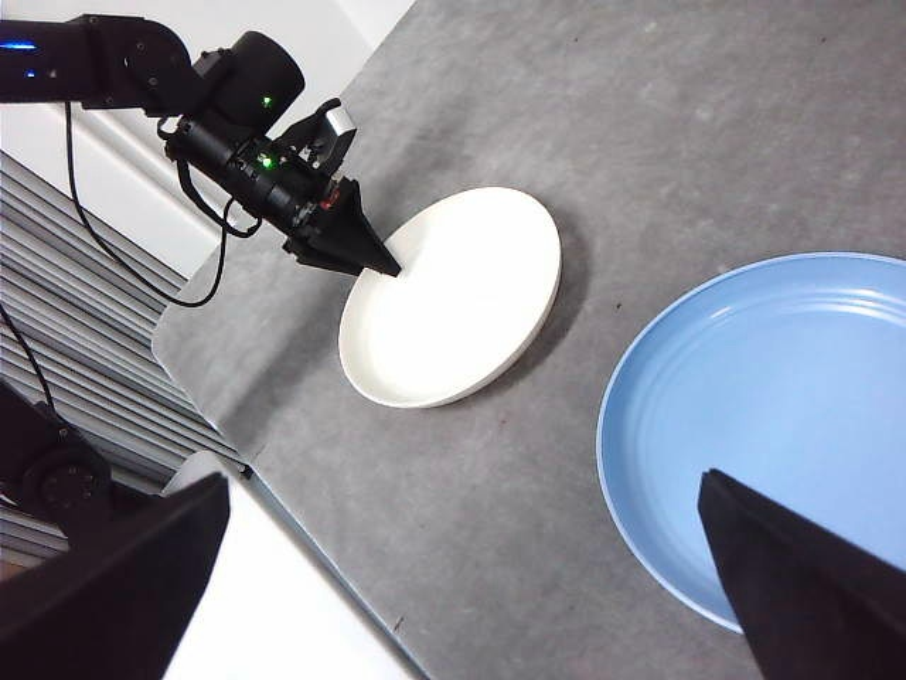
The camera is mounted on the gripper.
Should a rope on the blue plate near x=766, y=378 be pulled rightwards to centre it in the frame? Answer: No
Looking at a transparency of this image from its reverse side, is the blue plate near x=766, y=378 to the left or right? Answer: Left
